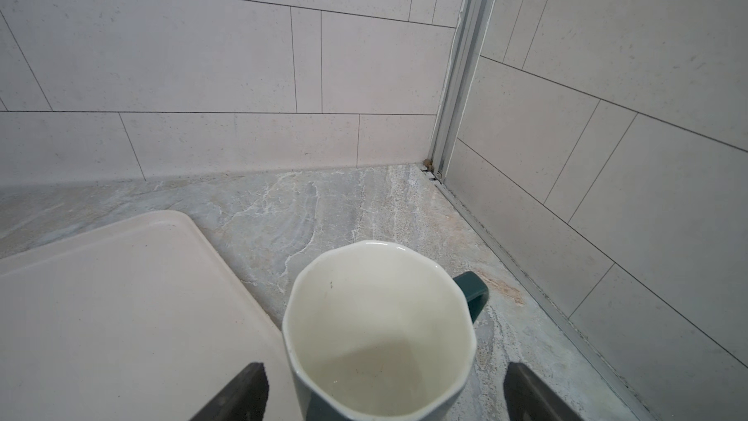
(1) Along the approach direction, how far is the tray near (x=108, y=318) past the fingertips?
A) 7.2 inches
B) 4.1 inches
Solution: B) 4.1 inches
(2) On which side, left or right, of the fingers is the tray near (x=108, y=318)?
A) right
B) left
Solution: B) left
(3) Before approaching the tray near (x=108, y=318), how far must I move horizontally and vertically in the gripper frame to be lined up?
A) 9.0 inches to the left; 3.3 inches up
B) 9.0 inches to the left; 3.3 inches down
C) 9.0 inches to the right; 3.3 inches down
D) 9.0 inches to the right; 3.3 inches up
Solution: B) 9.0 inches to the left; 3.3 inches down
